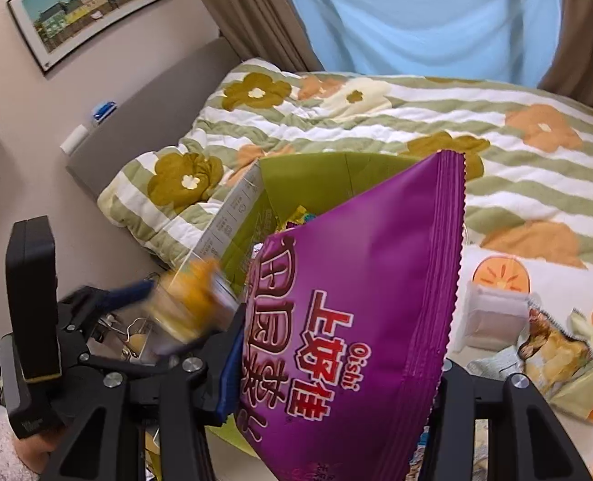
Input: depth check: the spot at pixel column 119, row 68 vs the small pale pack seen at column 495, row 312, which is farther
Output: The spot at pixel column 119, row 68 is the more distant one.
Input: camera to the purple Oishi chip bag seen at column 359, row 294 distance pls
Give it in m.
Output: 0.070 m from the camera.
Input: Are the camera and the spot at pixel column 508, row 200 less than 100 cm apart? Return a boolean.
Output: True
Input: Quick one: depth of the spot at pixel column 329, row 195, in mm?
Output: The camera is 357 mm from the spot at pixel column 329, row 195.
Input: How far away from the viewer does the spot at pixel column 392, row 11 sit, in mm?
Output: The camera is 914 mm from the spot at pixel column 392, row 11.
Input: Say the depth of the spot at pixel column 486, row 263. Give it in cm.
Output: The depth is 29.3 cm.
